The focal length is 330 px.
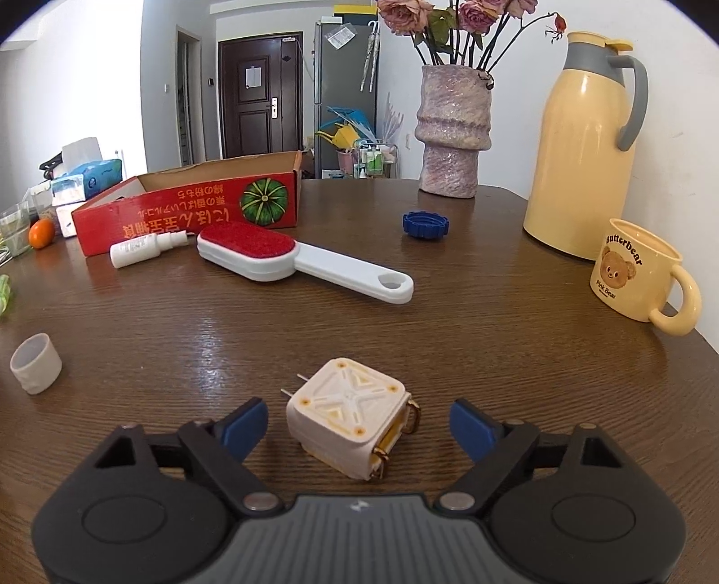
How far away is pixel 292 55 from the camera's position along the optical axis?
3331 millimetres

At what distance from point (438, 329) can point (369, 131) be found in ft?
7.569

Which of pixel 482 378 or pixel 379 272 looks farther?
pixel 379 272

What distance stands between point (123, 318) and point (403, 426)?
245 millimetres

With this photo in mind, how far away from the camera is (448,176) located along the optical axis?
521 mm

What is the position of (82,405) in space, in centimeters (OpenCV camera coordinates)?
(-18.2, 5.3, 15.7)

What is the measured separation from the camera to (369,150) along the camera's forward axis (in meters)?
1.762

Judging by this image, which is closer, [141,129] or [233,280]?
[233,280]

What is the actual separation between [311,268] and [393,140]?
6.941ft

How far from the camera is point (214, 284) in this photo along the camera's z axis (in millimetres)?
277

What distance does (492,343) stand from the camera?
0.221 metres

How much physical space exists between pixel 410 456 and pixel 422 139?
1.733 ft

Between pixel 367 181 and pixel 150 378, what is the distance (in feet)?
1.806

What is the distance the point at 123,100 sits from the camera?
1713 mm

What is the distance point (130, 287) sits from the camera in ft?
0.908

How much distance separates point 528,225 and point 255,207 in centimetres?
35.9

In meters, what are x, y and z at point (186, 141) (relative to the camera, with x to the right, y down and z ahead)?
(-1.954, -2.049, 2.966)

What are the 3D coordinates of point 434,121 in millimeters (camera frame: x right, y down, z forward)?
(121, -333, 467)

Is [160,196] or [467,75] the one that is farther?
[467,75]

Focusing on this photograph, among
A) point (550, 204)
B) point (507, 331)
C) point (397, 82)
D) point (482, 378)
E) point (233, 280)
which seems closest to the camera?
point (482, 378)

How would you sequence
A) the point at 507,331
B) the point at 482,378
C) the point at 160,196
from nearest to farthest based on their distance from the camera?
the point at 482,378
the point at 507,331
the point at 160,196

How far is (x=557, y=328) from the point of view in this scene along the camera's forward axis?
0.778 ft

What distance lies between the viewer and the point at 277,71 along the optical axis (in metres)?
3.441
